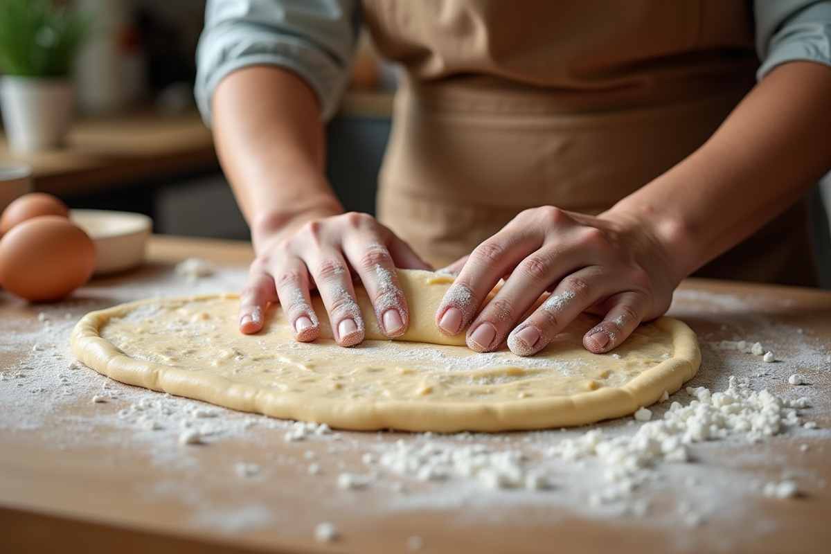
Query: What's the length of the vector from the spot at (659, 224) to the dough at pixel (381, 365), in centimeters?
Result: 20.9
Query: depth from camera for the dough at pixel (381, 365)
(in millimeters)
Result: 743
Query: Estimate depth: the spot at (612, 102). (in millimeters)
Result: 962
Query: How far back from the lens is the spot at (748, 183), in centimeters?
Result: 84.3
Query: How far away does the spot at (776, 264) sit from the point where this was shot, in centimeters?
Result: 102.1
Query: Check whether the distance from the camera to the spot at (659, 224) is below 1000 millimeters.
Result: Yes.
